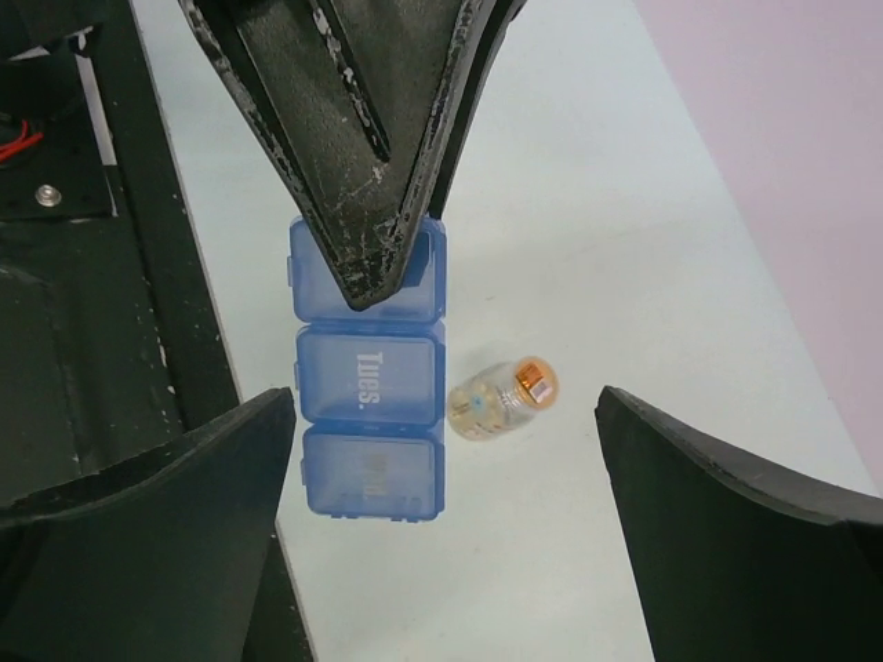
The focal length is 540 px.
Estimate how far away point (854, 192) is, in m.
0.629
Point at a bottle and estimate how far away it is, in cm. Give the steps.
Position in the image: (507, 393)
Endpoints: (490, 367), (513, 427)
Size in the image = √((513 − 490)² + (427 − 367)²) = 64 px
Physical size ≈ 4.8 cm
Depth = focal length × physical size / size in the image = 540 × 4.8 / 64 = 40.5 cm
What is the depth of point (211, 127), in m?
0.441
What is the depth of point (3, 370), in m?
0.324
